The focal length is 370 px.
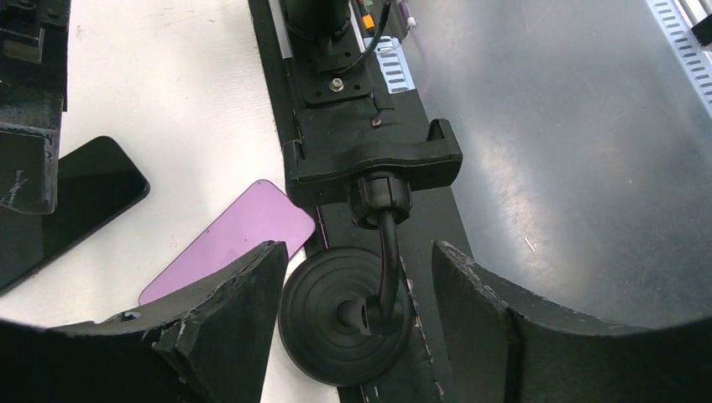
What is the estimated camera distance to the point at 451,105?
1.250 feet

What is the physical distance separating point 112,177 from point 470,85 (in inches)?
14.12

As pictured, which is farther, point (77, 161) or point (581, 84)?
point (581, 84)

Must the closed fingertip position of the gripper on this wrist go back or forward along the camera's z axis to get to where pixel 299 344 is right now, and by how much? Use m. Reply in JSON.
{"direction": "forward", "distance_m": 0.136}

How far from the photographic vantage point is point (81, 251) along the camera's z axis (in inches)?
11.75

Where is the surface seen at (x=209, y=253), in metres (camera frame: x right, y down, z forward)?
(-0.128, 0.041, 0.306)

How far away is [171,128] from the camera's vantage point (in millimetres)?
336

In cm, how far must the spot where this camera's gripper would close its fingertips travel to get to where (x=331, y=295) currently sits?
16.8

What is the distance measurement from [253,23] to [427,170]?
1.030 ft

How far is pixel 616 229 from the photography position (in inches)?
14.28

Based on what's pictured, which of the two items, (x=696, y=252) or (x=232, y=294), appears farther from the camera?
(x=696, y=252)

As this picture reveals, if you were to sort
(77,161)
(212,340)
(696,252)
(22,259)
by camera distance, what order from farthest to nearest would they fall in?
(696,252), (77,161), (22,259), (212,340)

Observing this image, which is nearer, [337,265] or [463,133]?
[337,265]

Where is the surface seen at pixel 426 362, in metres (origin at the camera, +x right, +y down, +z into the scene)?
(0.056, 0.132, 0.306)

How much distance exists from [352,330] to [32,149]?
9.33 inches

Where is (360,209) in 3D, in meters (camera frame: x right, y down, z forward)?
(0.000, 0.002, 0.156)

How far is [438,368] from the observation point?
0.305 m

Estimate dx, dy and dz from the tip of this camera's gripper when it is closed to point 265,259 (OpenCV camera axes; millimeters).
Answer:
(-31, 0, -23)

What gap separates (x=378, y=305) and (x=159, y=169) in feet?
0.844

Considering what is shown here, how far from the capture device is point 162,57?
0.356 metres

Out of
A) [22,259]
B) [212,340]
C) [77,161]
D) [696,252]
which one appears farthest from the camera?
[696,252]

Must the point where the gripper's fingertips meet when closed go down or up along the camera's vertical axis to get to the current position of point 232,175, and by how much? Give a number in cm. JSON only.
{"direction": "up", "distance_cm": 4.6}

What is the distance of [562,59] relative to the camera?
16.40 inches

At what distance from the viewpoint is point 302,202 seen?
169mm

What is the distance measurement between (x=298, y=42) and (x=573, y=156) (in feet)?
1.016

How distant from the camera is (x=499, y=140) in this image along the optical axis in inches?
14.81

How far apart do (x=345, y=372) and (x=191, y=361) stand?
0.790 feet
